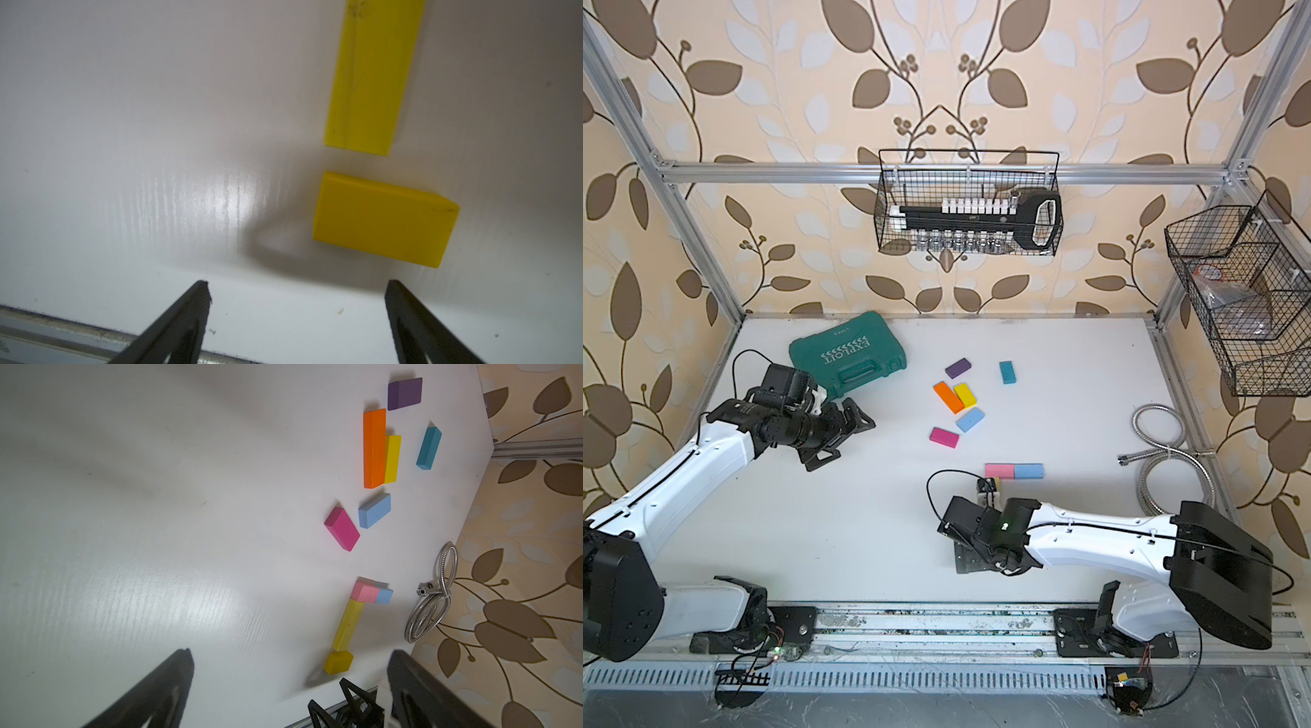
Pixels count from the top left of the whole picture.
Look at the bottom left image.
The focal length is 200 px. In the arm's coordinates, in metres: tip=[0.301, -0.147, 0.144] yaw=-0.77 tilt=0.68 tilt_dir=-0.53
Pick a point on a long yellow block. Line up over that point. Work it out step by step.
Long yellow block: at (348, 624)
Going straight down, the gripper lands at: (206, 567)
Gap right in the picture ≈ 0.208 m
Gap up in the picture ≈ -0.152 m
Picture right, in the arm's axes = (cos(yaw), sin(yaw)) = (cos(-0.77), sin(-0.77)) = (0.718, -0.696)
Picture up, in the arm's axes = (-sin(yaw), cos(yaw)) = (0.696, 0.718)
Move = gap right × picture right + gap up × picture up = 0.208 × (0.718, -0.696) + (-0.152) × (0.696, 0.718) = (0.044, -0.254) m
Goal = tip + move = (0.301, -0.147) + (0.044, -0.254) = (0.345, -0.401) m
Distance to move = √(0.044² + (-0.254)²) = 0.258 m
Lined up to begin with (within 0.02 m)? 0.258 ≥ 0.02, so no
